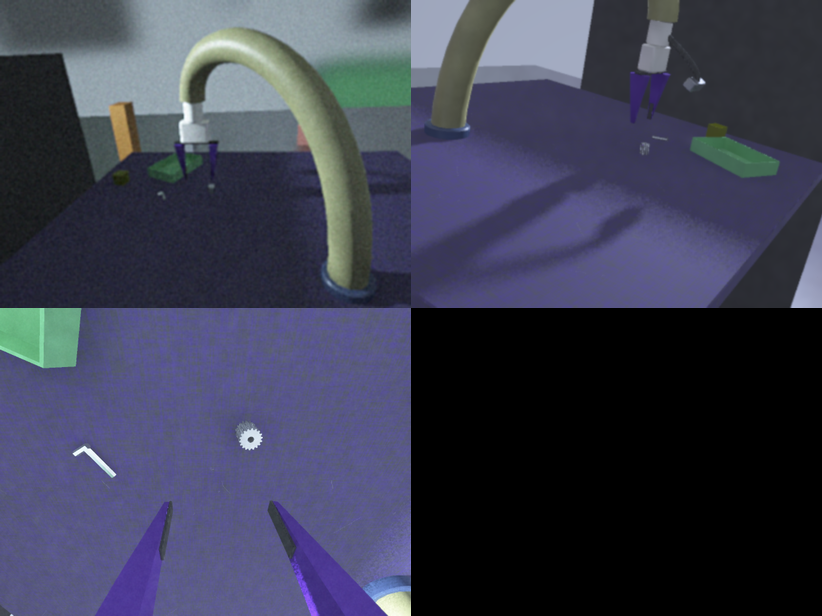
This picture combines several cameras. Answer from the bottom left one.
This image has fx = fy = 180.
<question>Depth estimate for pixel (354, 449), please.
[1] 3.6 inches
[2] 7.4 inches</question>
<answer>[2]</answer>
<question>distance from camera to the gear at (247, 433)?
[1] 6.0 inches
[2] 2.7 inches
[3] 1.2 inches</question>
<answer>[1]</answer>
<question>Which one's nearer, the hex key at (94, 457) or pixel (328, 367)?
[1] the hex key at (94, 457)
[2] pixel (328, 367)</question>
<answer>[2]</answer>
